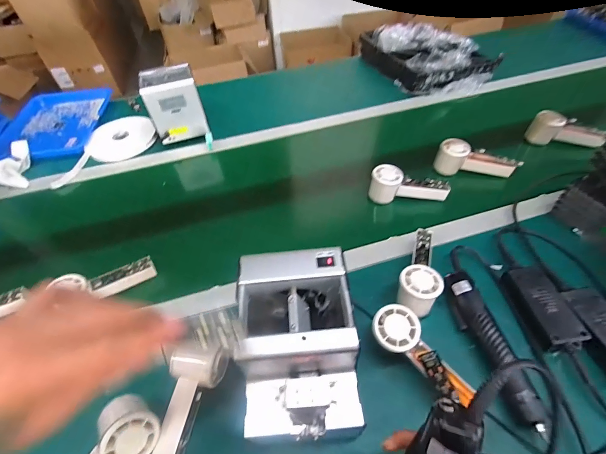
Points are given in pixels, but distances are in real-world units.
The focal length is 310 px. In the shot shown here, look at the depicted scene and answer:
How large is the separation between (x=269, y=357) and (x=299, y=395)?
0.050 metres

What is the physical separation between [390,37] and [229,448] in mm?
1184

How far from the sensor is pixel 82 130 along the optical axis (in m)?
0.870

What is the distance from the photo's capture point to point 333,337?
11.91 inches

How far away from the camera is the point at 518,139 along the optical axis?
766 millimetres

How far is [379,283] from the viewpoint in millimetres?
494

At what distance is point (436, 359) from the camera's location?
1.197 ft

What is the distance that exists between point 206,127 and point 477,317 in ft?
2.377

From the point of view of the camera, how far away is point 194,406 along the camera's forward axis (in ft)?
1.231

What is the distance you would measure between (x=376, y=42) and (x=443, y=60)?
10.41 inches

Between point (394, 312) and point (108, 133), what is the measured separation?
33.92 inches

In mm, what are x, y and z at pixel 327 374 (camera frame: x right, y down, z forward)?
(27, 164, 342)

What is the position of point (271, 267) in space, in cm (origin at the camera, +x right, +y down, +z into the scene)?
(-3.7, 4.7, 35.8)

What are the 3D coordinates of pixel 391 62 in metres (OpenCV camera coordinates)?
(0.276, -0.515, 0.965)

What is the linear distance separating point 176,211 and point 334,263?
45.9cm

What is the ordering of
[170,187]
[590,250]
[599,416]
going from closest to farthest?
[599,416], [590,250], [170,187]

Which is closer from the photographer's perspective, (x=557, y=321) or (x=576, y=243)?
(x=557, y=321)

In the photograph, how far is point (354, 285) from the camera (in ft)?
1.646

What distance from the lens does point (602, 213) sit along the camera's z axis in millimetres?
500

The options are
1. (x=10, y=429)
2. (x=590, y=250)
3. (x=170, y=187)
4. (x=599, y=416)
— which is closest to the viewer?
(x=10, y=429)

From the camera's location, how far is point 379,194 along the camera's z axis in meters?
0.622

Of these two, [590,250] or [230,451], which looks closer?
[230,451]
